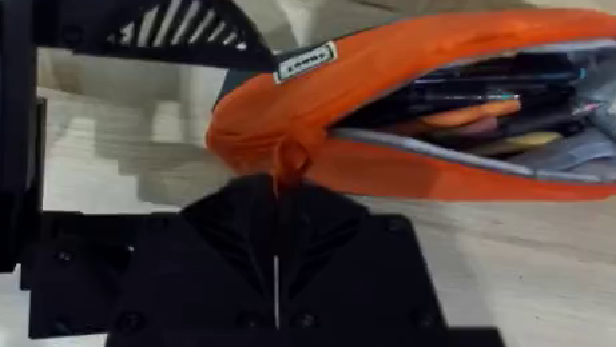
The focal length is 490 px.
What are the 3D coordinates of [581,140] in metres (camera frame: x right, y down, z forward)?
(0.144, -0.018, 0.269)

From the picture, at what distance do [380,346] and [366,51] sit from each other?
15.2 cm

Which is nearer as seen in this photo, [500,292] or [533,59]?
[533,59]

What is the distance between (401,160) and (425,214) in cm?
11.4

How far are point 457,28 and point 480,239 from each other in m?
0.172

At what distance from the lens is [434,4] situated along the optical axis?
0.981ft

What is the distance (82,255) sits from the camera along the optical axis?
0.562 feet

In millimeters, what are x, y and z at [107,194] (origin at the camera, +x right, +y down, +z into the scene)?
(-138, 14, 329)

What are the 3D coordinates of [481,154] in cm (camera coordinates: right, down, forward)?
(9.8, -1.1, 28.4)

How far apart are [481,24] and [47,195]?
0.291 meters

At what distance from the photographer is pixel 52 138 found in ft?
1.041

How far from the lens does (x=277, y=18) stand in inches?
11.77

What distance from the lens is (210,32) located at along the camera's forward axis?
0.193m

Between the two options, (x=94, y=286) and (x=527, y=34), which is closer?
(x=94, y=286)

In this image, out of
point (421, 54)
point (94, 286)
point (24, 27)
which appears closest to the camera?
point (24, 27)

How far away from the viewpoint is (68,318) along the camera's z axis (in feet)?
0.548

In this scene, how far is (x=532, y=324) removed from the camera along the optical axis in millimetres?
362

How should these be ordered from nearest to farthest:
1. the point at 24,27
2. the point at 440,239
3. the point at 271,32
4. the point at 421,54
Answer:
the point at 24,27 → the point at 421,54 → the point at 271,32 → the point at 440,239

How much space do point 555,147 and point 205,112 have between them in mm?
206

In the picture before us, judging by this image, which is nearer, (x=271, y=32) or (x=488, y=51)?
(x=488, y=51)

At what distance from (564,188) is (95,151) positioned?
280 mm

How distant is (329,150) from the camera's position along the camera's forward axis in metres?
0.228

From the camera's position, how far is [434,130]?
27.2cm
